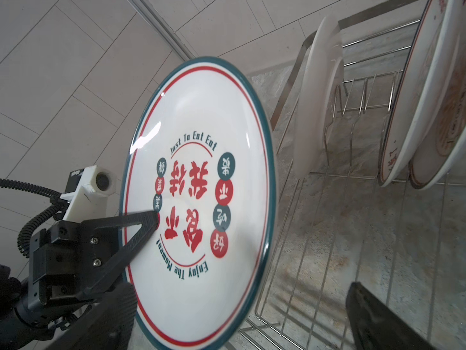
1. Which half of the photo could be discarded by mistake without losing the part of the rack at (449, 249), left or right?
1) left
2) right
1
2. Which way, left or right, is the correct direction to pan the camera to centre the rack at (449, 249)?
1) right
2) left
1
